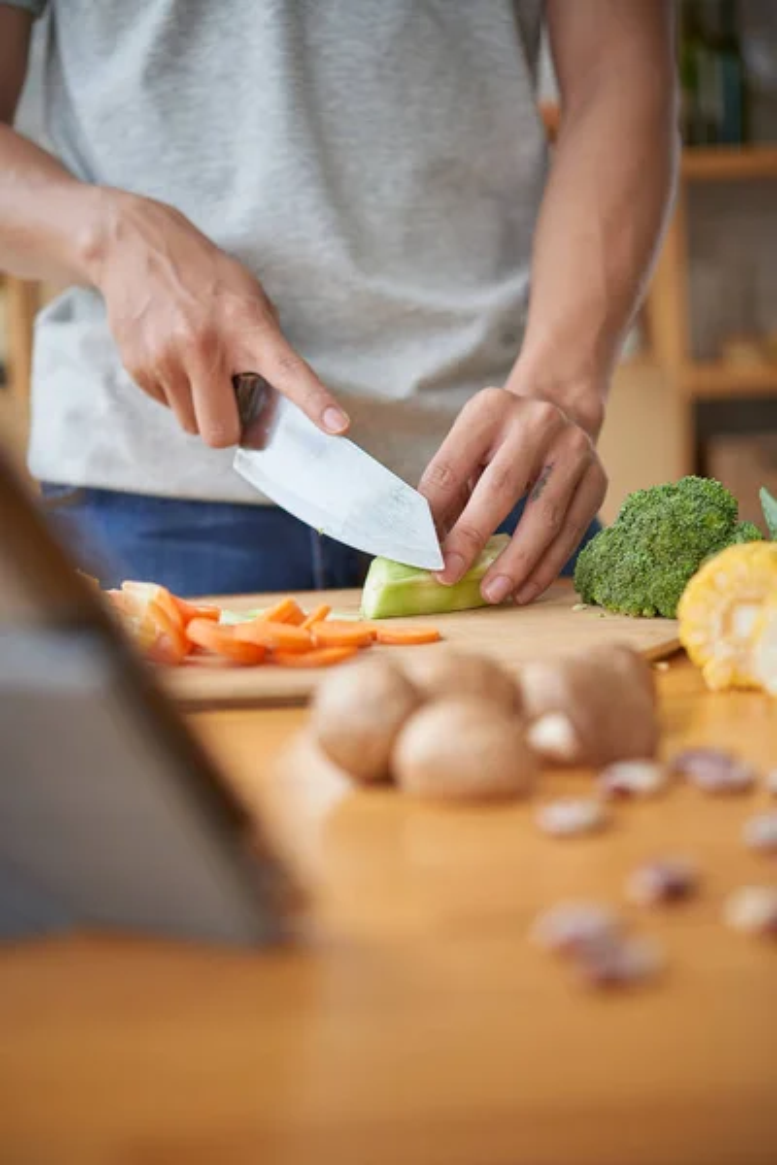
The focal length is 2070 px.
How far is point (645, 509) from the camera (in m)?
1.19
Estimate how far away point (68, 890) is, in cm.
70.1
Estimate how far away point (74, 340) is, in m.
1.31
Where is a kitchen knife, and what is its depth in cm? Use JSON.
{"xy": [331, 480], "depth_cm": 119.7}
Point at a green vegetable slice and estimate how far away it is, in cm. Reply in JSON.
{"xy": [424, 587], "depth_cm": 117.3}
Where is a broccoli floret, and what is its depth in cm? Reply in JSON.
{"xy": [659, 546], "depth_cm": 115.6}
